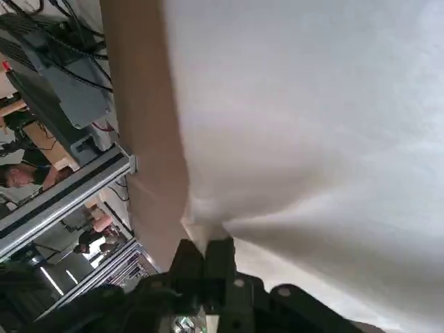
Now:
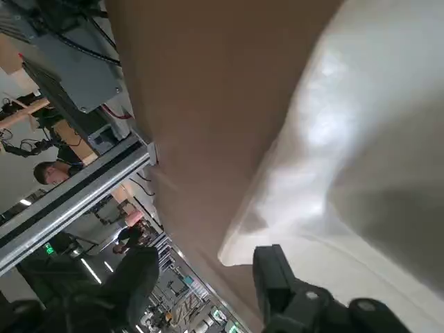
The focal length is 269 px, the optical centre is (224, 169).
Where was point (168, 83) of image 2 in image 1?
[153, 114]
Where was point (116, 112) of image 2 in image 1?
[100, 125]
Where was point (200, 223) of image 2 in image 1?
[171, 226]
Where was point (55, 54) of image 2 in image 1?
[58, 82]
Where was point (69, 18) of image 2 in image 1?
[73, 55]
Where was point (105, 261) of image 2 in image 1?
[66, 270]
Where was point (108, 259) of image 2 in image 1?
[70, 267]
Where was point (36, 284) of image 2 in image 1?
out of view
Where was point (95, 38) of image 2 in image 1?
[92, 70]
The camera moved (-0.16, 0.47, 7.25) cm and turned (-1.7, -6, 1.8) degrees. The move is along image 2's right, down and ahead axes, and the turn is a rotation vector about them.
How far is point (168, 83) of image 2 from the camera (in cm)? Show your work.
Match in image 1: (153, 114)
Lens distortion: small
Without the rotation = (153, 114) rotated by (1.7, 6, -1.8) degrees = (180, 109)
Shift in y = 109 - 83 = 26 px
Pixels from centre = 109 - 169 = -60 px
Depth = (focal length * move down - pixels from centre * move ahead) / shift = (269 * 0.47 - (-60) * 7.25) / 26 = (126.43 - (-435)) / 26 = 561.43 / 26 = 21.6 cm
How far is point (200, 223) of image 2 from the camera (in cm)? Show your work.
Match in image 1: (171, 226)
Lens distortion: small
Without the rotation = (171, 226) rotated by (1.7, 6, -1.8) degrees = (202, 218)
Shift in y = 218 - 223 = -5 px, too small to triangulate
Estimated depth ~ 49.2 cm
